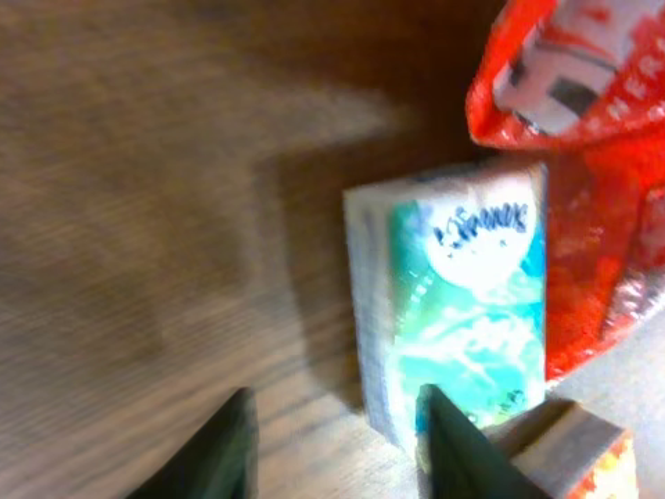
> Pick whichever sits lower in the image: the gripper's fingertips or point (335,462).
Point (335,462).
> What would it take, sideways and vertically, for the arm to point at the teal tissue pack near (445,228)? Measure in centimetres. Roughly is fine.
Right: 2 cm, then up: 3 cm.
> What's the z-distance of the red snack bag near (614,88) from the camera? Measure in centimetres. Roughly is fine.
8 cm.
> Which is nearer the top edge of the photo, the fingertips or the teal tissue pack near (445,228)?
The teal tissue pack near (445,228).
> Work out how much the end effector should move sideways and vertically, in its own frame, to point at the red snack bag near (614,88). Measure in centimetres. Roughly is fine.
Right: 5 cm, then up: 6 cm.
